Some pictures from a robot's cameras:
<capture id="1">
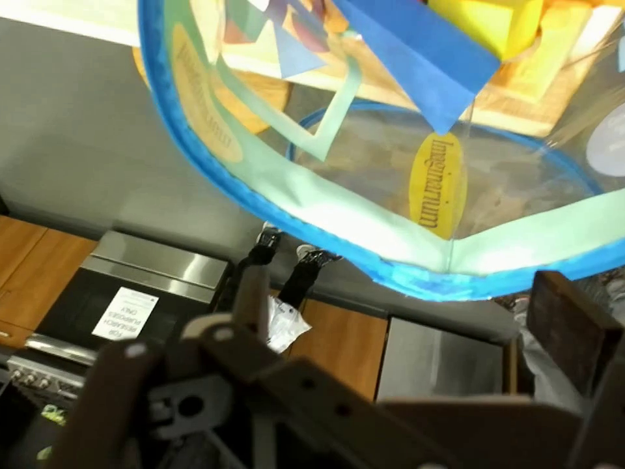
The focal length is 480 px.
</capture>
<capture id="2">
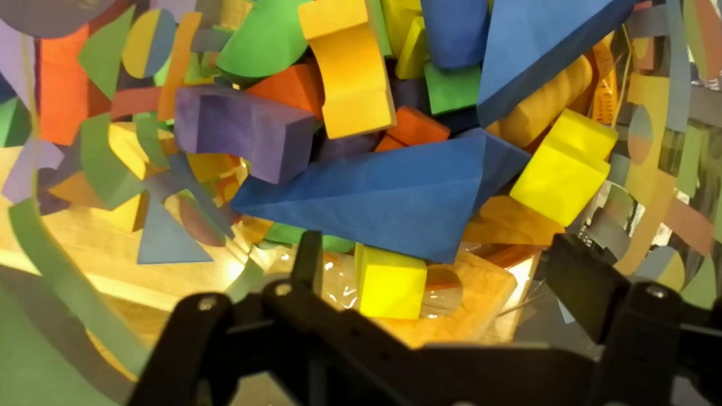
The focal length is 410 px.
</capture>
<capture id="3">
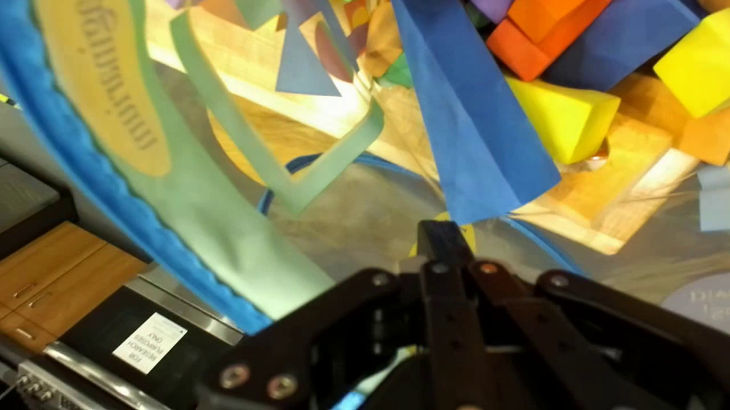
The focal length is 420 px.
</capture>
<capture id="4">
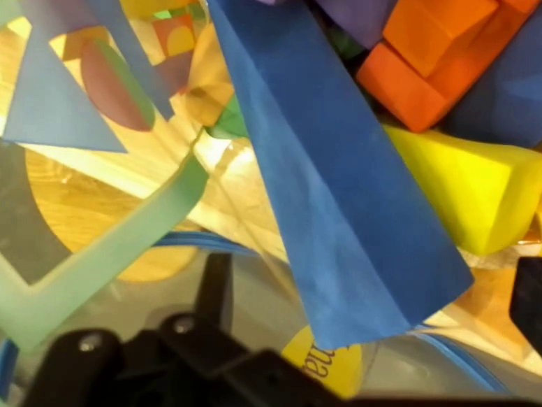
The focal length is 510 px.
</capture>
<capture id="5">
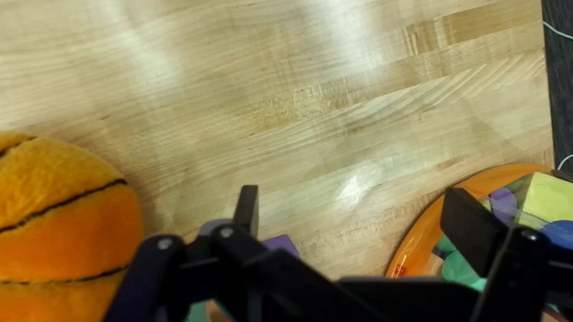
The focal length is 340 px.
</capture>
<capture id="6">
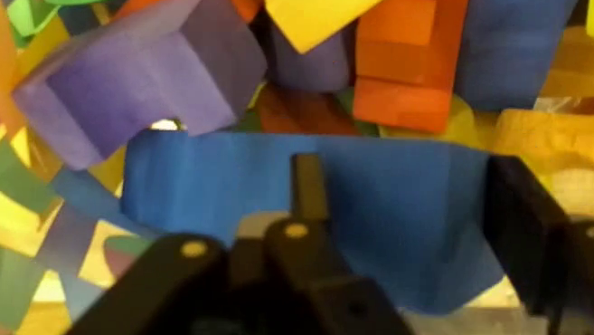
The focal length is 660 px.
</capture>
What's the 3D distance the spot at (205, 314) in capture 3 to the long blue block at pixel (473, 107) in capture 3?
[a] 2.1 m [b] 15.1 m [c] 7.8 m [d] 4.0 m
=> a
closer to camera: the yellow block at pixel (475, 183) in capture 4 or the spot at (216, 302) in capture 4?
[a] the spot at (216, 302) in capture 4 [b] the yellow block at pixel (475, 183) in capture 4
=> a
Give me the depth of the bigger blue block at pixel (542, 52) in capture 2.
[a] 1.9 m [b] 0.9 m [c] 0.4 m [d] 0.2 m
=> d
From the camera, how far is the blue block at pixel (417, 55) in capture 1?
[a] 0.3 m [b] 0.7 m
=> a
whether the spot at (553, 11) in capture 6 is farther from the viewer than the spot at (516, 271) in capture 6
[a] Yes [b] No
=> a
